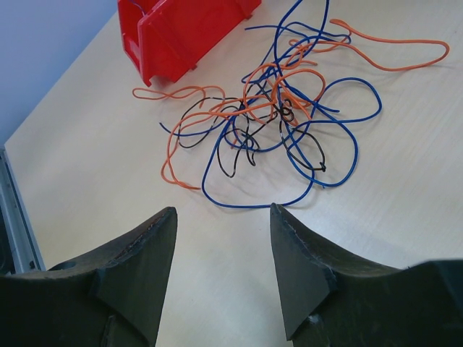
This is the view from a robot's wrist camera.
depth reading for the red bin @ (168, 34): 30.6 cm
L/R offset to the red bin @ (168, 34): 6.4 cm left
